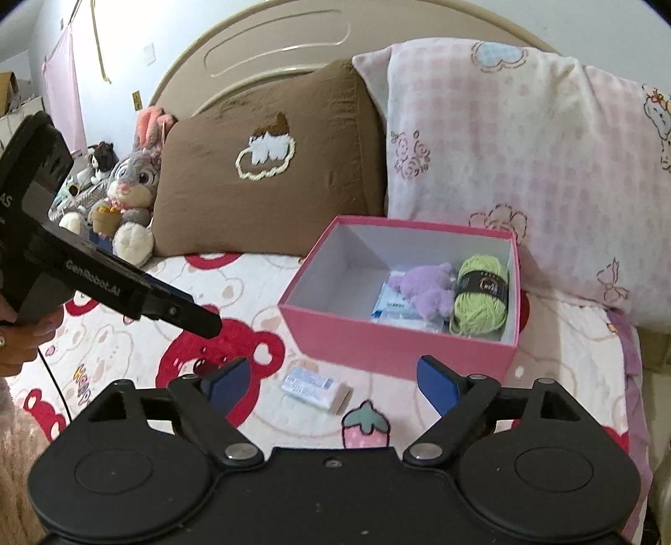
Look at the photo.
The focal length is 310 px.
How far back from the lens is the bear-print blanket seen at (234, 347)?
49.0 cm.

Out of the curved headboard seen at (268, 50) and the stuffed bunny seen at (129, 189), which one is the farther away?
The stuffed bunny is further away.

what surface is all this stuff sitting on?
It's on a bed with a printed bedspread.

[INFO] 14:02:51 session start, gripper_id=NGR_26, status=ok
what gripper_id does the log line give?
NGR_26

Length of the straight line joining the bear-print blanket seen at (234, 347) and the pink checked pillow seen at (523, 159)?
It comes to 52.4 cm.

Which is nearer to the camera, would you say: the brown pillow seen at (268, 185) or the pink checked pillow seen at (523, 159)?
That would be the pink checked pillow.

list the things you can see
A pink open box with green yarn and a purple fuzzy item in it, a small white packet, two pillows, some plush toys, a headboard and black gripper parts.

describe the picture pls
A black gripper faces an open pink box holding green yarn and a soft purple item, on a bed with pillows, while a hand holds another black device at the left.

